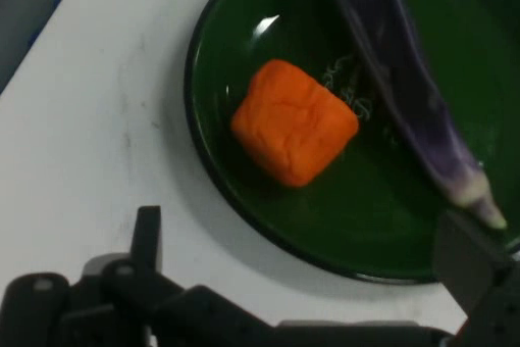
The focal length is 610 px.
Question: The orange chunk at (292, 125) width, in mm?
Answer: Approximately 58 mm.

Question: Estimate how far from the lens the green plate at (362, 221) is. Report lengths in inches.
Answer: It's roughly 13.7 in from the lens.

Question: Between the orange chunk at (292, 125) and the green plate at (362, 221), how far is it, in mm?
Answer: Straight line: 76 mm.

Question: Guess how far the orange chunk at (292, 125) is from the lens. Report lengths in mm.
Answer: I'd say 322 mm.

